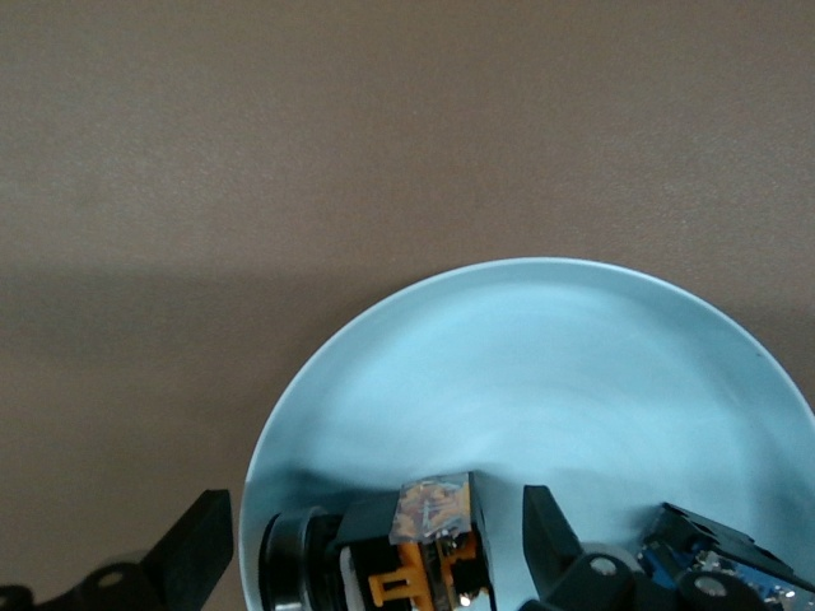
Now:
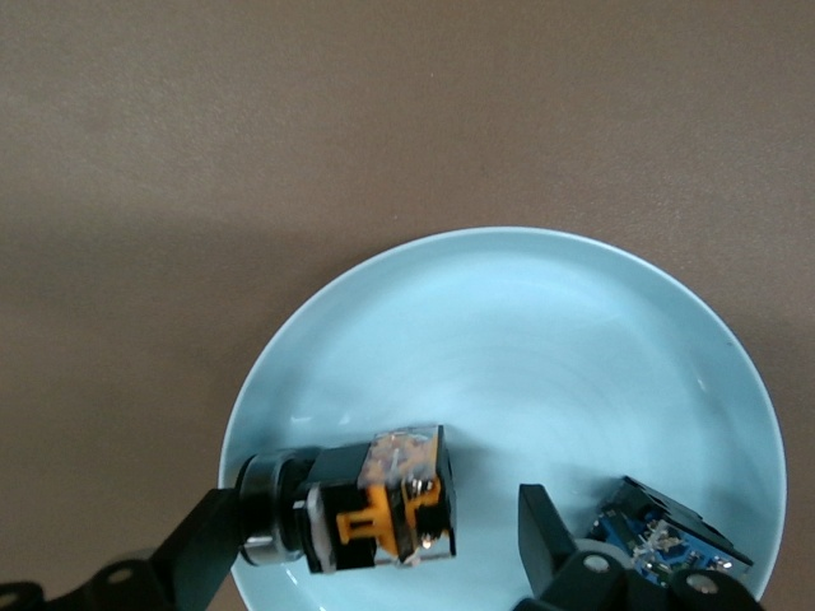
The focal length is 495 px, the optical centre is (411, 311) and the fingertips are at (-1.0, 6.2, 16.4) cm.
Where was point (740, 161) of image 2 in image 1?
[743, 162]
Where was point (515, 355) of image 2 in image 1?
[535, 387]
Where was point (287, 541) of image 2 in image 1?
[316, 605]
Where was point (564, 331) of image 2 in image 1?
[582, 357]
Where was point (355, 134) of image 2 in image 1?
[344, 180]
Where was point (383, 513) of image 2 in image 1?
[417, 572]
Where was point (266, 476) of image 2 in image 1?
[292, 539]
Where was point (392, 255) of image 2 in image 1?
[396, 299]
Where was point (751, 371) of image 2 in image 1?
[785, 379]
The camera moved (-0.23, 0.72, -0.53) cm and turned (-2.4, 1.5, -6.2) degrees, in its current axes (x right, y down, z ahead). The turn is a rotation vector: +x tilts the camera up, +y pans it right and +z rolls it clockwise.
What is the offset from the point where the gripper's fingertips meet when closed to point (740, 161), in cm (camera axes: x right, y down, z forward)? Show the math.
Match in image 1: (743, 162)
Lens distortion: small
Corrected for the turn = (743, 162) rotated by (2.4, -1.5, 6.2) degrees = (743, 178)
Parallax in y = 178 − 161 = 17 px
Pixels from centre = 178 − 311 = -133 px
Depth = (focal length × move down − pixels from centre × move ahead) ÷ parallax = (495 × 0.72 − (-133) × (-0.53)) ÷ 17 = (356.4 − 70.49) ÷ 17 = 285.91 ÷ 17 = 16.8 cm
Right of the camera ≈ 11.3 cm
Down from the camera ≈ -5.2 cm
From the fingertips = (right, down, depth) − fingertips = (11.3, -5.2, 16.8) − (-1.0, 6.2, 16.4) = (12.3, -11.4, 0.4) cm
Would closing now pinch that exact spot? no
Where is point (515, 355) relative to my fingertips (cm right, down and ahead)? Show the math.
Match in image 1: (535, 387)
Lens distortion: small
Corrected for the turn = (535, 387) rotated by (2.4, -1.5, 6.2) degrees = (513, 378)
Parallax in y = 378 − 355 = 23 px
Pixels from centre = 378 − 311 = 67 px
Depth = (focal length × move down − pixels from centre × move ahead) ÷ parallax = (495 × 0.72 − 67 × (-0.53)) ÷ 23 = (356.4 − (-35.51)) ÷ 23 = 391.91 ÷ 23 = 17.0 cm
Right of the camera = (x − centre x) × depth ÷ focal length = (515 − 411) × 17.0 ÷ 495 = 3.6 cm
Down from the camera = (y − centre y) × depth ÷ focal length = (355 − 311) × 17.0 ÷ 495 = 1.5 cm
From the fingertips = (right, down, depth) − fingertips = (3.6, 1.5, 17.0) − (-1.0, 6.2, 16.4) = (4.6, -4.7, 0.6) cm
Would closing now pinch that exact spot? no
